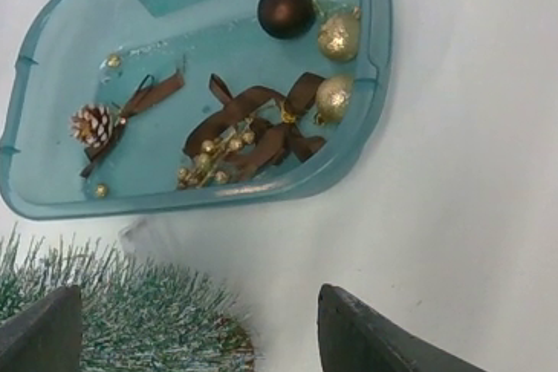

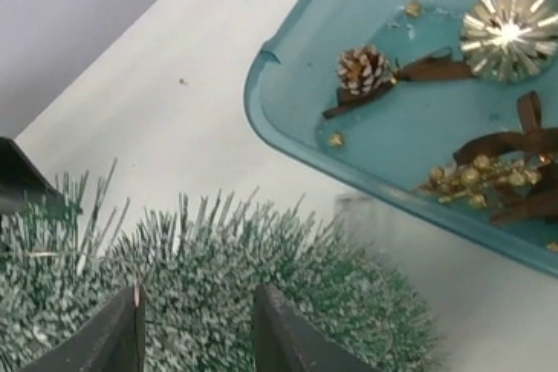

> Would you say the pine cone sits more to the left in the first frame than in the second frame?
yes
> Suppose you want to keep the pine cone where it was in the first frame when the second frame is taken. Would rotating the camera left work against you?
yes
